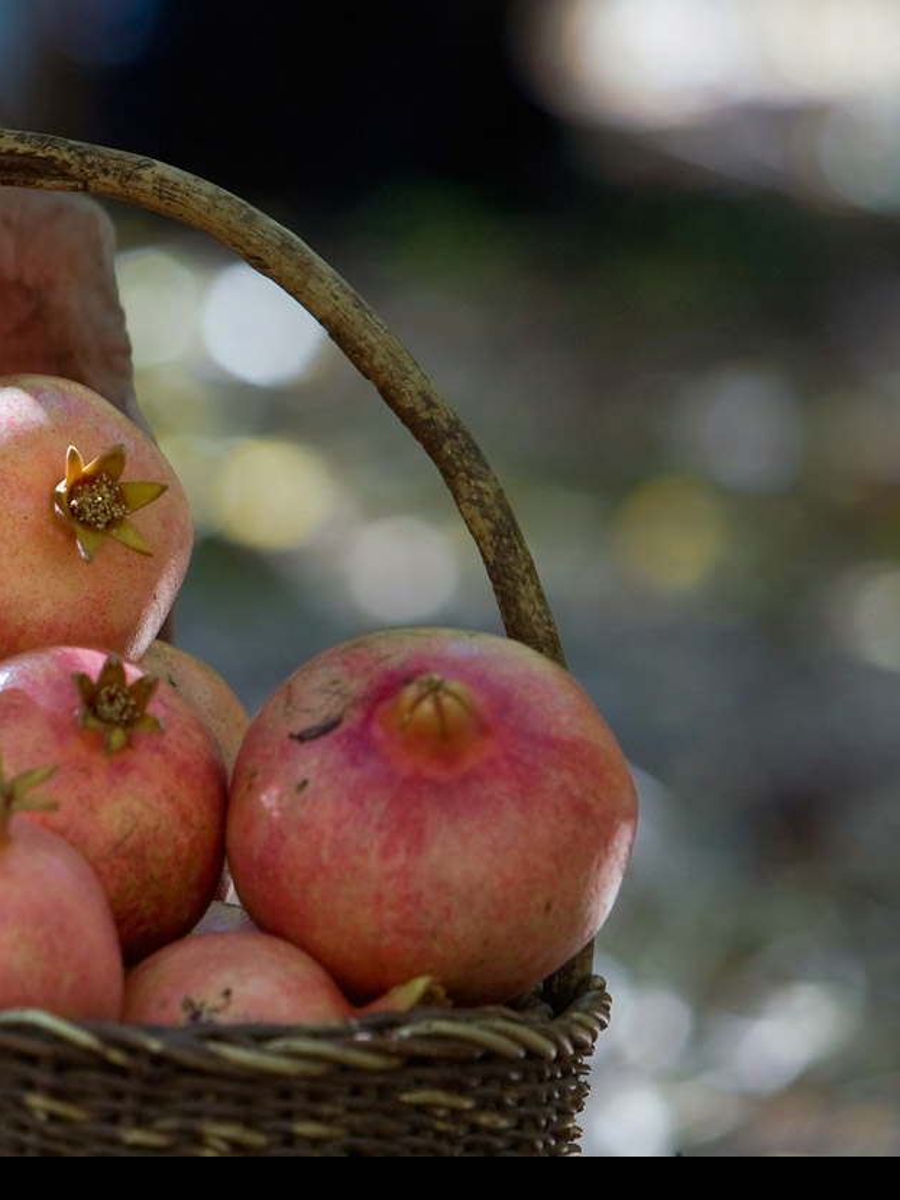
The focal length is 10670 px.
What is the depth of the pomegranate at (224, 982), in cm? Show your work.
Edge pixels: (122, 1006), (354, 1007)
Actual size: about 5.2 cm
Size in the image = sqrt((354 - 122)^2 + (1007 - 1006)^2) = 232 px
Distance = focal length * actual size / size in the image = 10670 * 5.2 / 232 = 239.2 cm
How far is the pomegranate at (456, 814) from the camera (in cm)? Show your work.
Edge pixels: (228, 814), (638, 814)
Actual size: about 9.3 cm
Size in the image = 638 - 228 = 410 px
Distance = focal length * actual size / size in the image = 10670 * 9.3 / 410 = 242.0 cm
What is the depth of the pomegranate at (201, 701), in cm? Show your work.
Edge pixels: (155, 640), (241, 745)
Actual size: about 3.2 cm
Size in the image = sqrt((241 - 155)^2 + (745 - 640)^2) = 136 px
Distance = focal length * actual size / size in the image = 10670 * 3.2 / 136 = 251.1 cm
